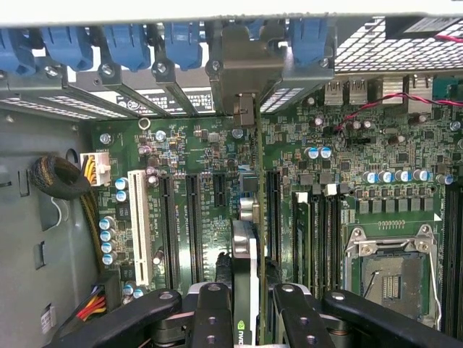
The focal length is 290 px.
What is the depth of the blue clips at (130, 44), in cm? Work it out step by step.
Real span ~ 1.2 cm
Endpoints: (109, 51), (144, 41)
Apparent span = sqrt((144 - 109)**2 + (51 - 41)**2) = 36 px
Distance = focal length * real span / apparent span = 290 * 1.2 / 36 = 9.7 cm
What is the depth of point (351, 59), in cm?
15.4
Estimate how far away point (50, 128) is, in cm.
17.5
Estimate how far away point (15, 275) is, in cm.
14.3
